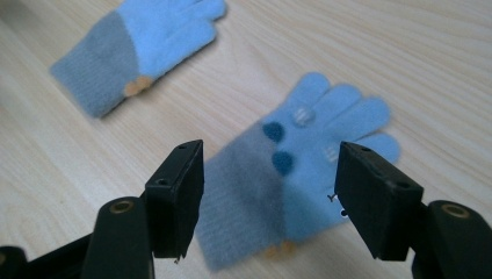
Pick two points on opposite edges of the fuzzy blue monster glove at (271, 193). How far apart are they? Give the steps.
Real size ~ 13.6 cm
Edge pixels: (204, 252), (379, 99)
Size in the image = sqrt((379 - 204)**2 + (252 - 99)**2) = 232 px
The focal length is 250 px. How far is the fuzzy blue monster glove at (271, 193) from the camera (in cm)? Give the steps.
Distance from the camera = focal length * real size / size in the image = 250 * 13.6 / 232 = 14.7 cm
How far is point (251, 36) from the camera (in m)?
0.187
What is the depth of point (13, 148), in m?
0.174
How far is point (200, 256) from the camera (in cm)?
14.2
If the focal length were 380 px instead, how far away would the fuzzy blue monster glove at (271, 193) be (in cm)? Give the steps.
Distance from the camera = focal length * real size / size in the image = 380 * 13.6 / 232 = 22.3 cm
